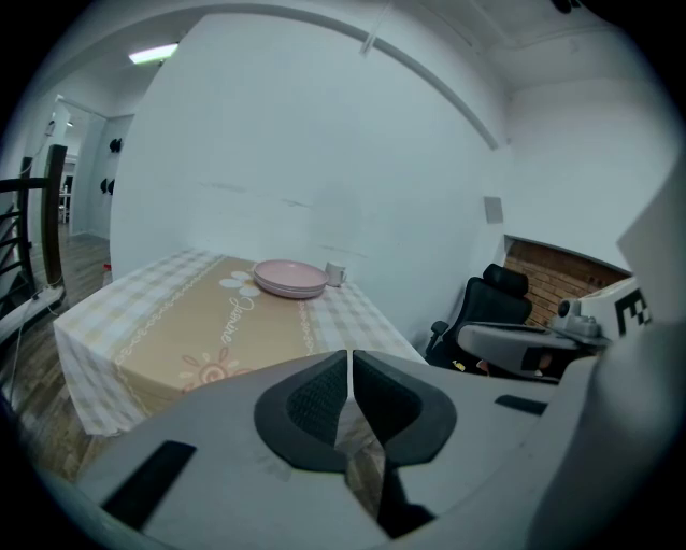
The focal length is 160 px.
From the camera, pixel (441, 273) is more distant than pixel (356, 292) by 35.1 centimeters.
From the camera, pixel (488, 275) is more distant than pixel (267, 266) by 40.2 centimeters.
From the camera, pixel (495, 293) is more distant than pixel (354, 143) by 30.2 centimeters.
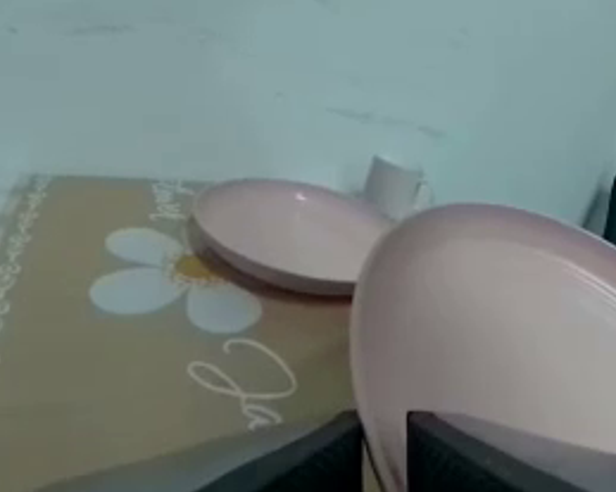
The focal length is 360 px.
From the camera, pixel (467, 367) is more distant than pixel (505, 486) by 8.2 centimeters.
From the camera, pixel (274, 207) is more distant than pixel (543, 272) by 27.3 centimeters.
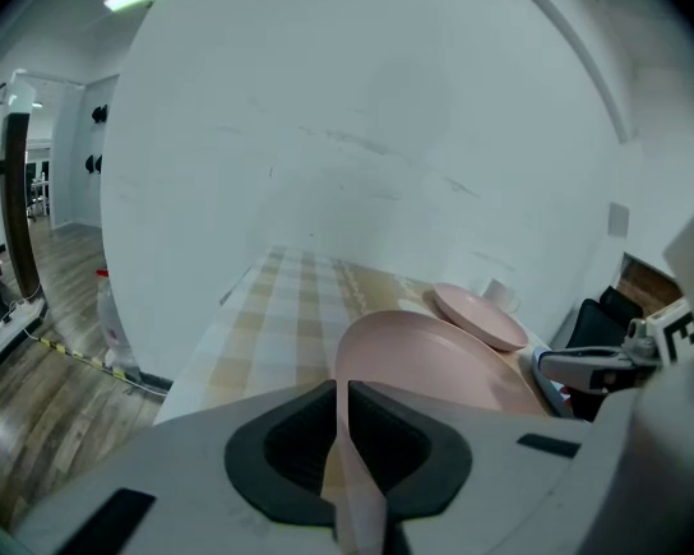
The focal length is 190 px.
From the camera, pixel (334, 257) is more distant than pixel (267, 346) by 30.7 centimeters.
